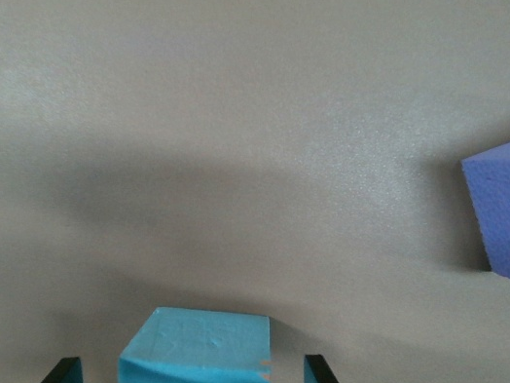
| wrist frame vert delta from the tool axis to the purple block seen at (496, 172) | Up: 8.1 cm |
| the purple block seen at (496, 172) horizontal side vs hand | Right |
